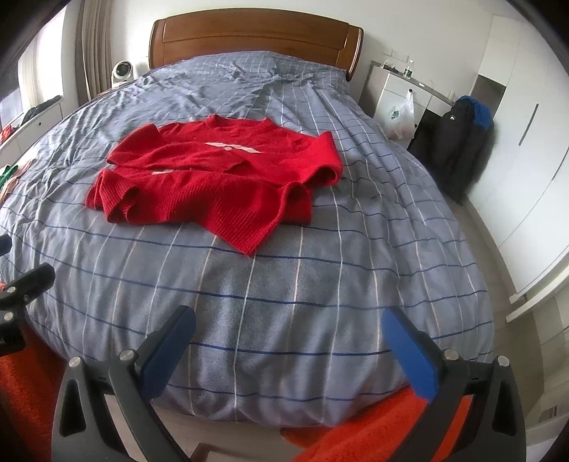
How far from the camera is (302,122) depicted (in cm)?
51.3

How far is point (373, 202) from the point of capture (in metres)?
0.334

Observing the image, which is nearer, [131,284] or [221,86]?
[131,284]

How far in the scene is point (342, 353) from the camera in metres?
0.192

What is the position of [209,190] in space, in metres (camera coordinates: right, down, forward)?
(-0.091, -0.063, 0.241)

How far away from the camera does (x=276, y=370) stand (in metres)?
0.184

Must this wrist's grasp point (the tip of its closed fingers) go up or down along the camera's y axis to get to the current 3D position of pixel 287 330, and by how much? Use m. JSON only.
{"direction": "down", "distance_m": 0.046}

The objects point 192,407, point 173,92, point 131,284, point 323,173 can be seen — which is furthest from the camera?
point 173,92

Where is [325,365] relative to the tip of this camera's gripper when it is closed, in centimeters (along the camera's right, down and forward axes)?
(3.6, 8.2, 6.0)

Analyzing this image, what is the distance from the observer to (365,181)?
370 millimetres

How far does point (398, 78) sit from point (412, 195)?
138.5cm

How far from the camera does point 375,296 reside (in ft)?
0.747

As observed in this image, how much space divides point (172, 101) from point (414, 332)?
0.847 metres

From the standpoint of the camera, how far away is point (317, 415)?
17.7 centimetres

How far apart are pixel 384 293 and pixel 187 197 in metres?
0.255

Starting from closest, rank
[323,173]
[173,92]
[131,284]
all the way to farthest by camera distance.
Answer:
[131,284] → [323,173] → [173,92]

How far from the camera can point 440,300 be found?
8.85 inches

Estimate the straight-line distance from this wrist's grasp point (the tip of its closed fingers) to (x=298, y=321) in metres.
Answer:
0.084

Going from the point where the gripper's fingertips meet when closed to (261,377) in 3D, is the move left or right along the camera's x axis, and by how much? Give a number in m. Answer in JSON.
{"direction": "left", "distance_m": 0.026}

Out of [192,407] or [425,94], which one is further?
[425,94]

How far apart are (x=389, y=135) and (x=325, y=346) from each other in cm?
171.0

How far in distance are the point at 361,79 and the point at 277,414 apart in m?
2.152

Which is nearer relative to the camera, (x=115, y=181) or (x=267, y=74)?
(x=115, y=181)

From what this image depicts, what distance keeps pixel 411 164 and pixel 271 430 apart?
58.8cm

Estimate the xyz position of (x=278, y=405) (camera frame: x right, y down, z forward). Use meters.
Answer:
(-0.009, 0.161, 0.176)

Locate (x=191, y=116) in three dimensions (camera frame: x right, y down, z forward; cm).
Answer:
(-25.1, -33.5, 46.3)

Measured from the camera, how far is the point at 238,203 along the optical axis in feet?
0.813
